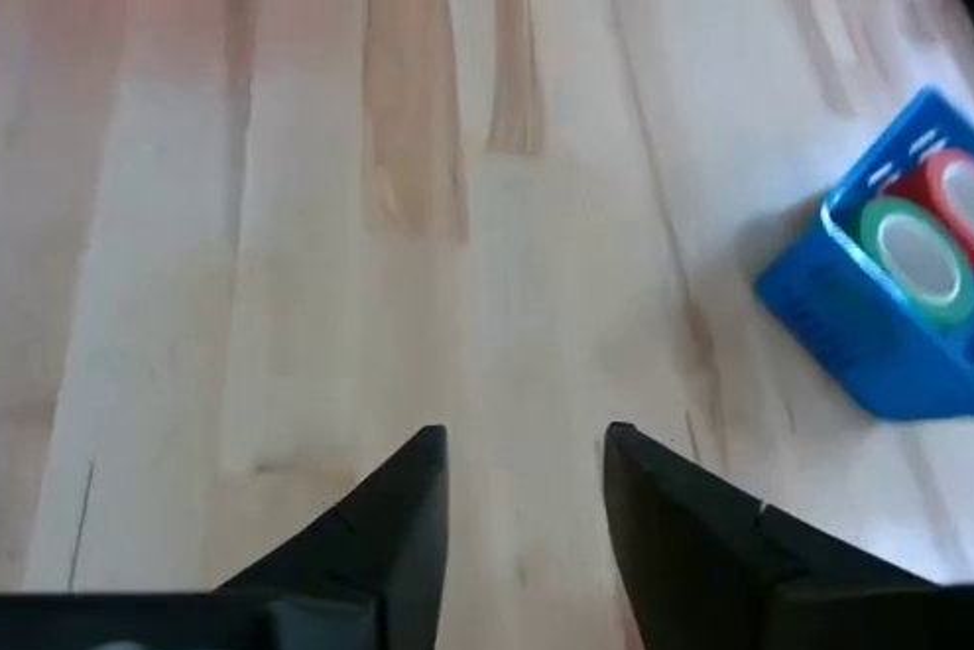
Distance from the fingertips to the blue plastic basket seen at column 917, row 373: 23.0 centimeters.
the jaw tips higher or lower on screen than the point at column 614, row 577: Higher.
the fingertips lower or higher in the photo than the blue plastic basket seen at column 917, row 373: Lower.
